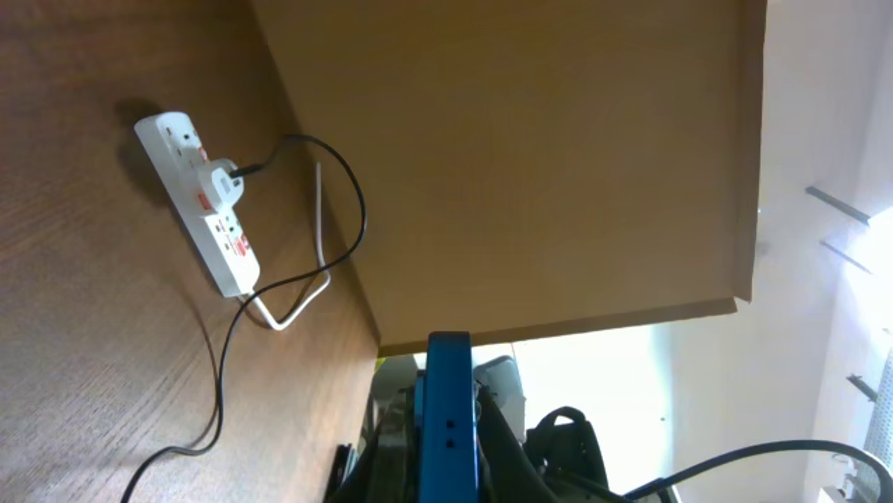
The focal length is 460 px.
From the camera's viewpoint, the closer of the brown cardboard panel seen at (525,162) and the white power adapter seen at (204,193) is the white power adapter.
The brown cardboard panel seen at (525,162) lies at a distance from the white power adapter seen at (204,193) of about 57 cm.
